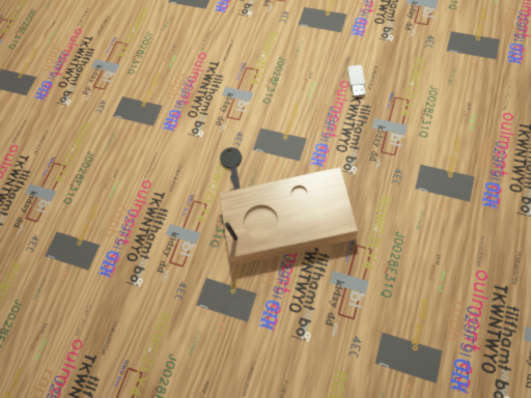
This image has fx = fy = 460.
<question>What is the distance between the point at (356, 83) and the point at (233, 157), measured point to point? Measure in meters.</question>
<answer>0.148 m</answer>
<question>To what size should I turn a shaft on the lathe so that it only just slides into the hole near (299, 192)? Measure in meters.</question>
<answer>0.015 m</answer>
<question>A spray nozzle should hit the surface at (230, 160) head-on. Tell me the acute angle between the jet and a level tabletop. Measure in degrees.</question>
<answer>89°</answer>
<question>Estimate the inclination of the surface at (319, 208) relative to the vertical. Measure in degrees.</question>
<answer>90°</answer>
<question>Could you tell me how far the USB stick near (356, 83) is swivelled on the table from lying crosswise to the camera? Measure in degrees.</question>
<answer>86°</answer>
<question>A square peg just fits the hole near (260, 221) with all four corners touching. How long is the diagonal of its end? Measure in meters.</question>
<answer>0.032 m</answer>
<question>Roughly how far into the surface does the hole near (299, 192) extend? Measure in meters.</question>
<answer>0.004 m</answer>
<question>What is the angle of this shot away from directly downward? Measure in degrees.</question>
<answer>22°</answer>
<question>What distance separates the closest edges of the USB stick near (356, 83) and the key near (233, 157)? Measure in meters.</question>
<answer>0.131 m</answer>
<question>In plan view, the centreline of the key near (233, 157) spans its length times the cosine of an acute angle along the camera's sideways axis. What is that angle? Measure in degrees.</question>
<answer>70°</answer>
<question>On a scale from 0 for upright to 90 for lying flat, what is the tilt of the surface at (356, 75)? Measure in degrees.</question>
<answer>90°</answer>
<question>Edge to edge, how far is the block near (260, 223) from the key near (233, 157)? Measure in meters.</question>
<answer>0.005 m</answer>
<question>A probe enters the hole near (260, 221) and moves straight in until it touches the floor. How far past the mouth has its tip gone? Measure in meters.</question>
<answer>0.004 m</answer>
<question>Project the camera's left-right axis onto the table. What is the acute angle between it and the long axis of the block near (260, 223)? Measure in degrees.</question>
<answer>10°</answer>
